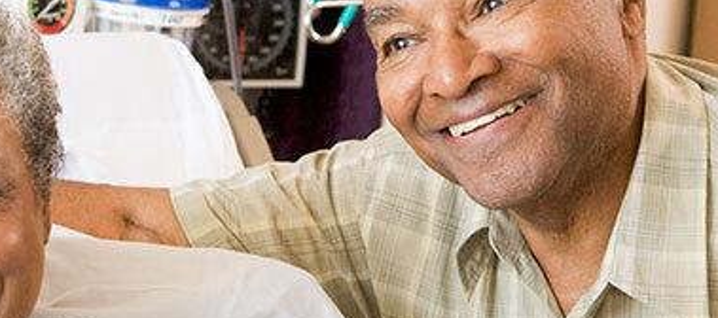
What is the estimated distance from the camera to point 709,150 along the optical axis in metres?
1.74

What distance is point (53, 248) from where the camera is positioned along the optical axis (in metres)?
1.77

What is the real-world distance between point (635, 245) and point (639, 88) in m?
0.15

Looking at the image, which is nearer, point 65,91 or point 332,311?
point 332,311

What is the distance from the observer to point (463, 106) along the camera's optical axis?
1676 millimetres

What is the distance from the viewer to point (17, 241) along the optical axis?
1498 mm

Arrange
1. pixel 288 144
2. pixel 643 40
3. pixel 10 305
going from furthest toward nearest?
pixel 288 144, pixel 643 40, pixel 10 305

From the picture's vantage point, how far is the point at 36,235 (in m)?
1.54

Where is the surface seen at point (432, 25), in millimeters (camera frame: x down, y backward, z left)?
(-124, -1681, -68)

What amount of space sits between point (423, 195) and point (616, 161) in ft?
0.76

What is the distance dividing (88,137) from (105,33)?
268mm

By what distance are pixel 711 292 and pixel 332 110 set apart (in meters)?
1.67

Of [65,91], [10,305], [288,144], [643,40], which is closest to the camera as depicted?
[10,305]

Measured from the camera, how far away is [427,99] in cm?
170

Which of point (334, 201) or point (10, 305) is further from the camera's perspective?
point (334, 201)

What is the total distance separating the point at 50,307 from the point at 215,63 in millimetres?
1334

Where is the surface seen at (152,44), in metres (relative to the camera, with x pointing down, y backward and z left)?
(-0.15, -2.35, 0.27)

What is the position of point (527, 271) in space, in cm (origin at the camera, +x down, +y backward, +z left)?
(11, -179, -17)

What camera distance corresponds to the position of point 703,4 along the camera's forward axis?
325 cm

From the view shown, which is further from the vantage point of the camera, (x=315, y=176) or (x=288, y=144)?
(x=288, y=144)

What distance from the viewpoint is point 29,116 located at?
1.53 metres

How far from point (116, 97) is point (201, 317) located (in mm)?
590

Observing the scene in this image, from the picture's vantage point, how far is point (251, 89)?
327 centimetres
